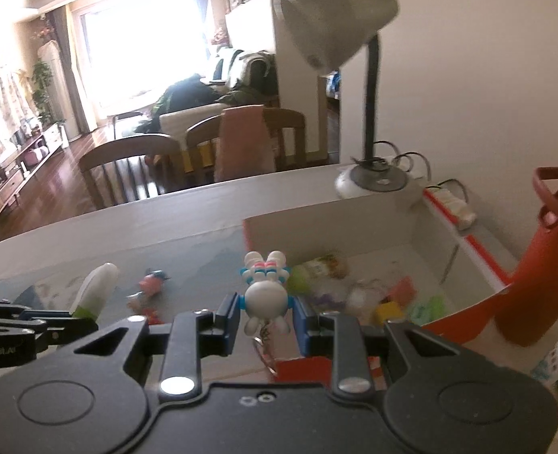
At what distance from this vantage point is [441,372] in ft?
0.186

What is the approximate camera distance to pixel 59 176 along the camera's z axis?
2851 mm

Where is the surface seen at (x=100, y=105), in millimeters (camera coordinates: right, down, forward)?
(-2864, -1977, 3931)

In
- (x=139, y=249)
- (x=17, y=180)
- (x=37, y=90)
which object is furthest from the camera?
(x=37, y=90)

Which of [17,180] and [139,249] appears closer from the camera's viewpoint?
[139,249]

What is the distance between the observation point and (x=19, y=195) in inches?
98.15

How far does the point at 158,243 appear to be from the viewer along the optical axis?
514 mm

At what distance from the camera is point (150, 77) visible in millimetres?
3918

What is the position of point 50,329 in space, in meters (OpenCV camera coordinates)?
(-0.144, 0.064, 0.140)

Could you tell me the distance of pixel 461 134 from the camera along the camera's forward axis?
545 millimetres

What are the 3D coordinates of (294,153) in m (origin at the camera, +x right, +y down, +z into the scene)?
(0.060, -0.278, 1.121)

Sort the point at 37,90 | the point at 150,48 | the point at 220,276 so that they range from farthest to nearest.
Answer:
the point at 150,48 > the point at 37,90 > the point at 220,276

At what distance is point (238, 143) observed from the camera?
104.1cm

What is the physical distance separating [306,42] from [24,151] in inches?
147.14

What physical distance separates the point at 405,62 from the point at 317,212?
560 millimetres

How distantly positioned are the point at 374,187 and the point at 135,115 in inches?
123.96

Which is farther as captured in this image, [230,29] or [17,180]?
[230,29]

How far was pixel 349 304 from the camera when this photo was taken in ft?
1.079

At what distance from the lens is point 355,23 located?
1.003 feet

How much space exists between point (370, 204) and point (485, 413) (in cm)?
37.9

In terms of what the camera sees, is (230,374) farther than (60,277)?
No

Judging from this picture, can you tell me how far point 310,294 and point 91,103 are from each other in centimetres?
505.8

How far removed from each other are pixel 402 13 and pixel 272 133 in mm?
644
